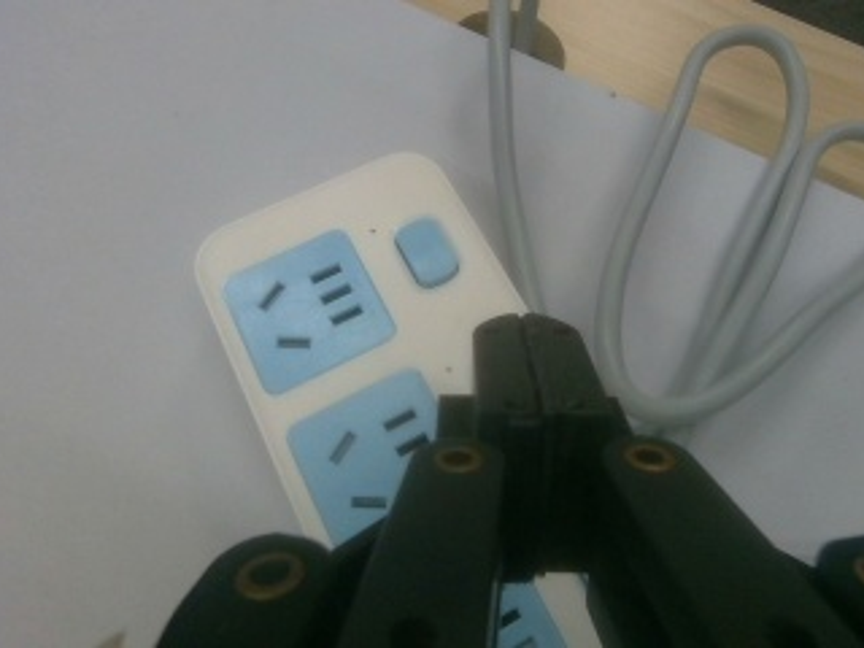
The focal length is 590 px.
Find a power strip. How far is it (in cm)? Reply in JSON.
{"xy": [352, 279], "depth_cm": 14.9}
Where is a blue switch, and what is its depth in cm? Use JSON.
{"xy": [419, 238], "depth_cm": 15.0}
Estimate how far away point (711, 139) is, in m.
0.212
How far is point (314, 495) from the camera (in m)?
0.133
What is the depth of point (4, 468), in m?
0.158
